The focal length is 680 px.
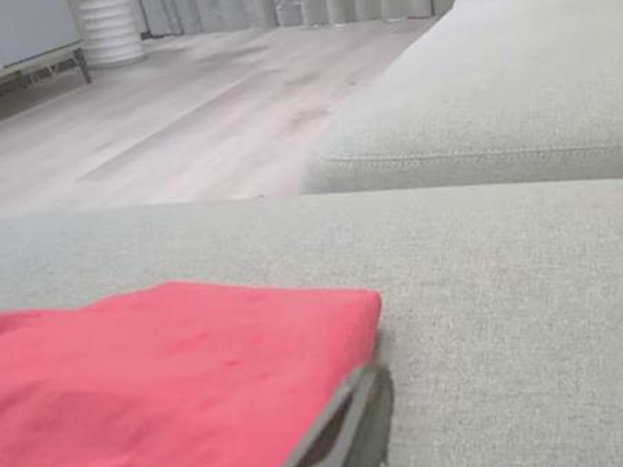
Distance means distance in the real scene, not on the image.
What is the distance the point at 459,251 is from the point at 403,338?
0.276ft

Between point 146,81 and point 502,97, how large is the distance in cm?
271.0

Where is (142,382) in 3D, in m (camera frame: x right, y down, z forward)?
(-0.056, 0.052, 0.255)

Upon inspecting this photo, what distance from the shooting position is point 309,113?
233.6 centimetres

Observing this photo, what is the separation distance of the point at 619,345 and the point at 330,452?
0.211m

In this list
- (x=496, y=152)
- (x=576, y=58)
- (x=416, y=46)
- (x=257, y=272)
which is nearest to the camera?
(x=257, y=272)

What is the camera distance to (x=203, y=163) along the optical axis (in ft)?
6.661

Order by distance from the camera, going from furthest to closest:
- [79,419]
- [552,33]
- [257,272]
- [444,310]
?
1. [552,33]
2. [257,272]
3. [444,310]
4. [79,419]

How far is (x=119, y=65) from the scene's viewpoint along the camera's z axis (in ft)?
12.366

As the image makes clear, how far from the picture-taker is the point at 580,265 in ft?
1.072

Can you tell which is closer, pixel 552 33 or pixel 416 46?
pixel 552 33

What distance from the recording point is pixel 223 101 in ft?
8.849

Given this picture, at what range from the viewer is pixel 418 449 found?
0.241 meters

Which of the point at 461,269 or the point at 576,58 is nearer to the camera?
the point at 461,269

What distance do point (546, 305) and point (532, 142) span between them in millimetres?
397

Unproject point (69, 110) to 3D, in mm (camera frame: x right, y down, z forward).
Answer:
(-855, -437, 2954)

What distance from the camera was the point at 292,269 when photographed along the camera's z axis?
388 millimetres

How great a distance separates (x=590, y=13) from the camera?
3.535 ft

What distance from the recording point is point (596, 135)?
63.9cm

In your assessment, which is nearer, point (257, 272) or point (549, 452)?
point (549, 452)

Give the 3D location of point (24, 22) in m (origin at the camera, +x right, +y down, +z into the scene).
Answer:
(-1.057, -0.793, 3.146)

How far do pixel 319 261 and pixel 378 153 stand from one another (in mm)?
353

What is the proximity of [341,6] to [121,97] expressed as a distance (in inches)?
59.44
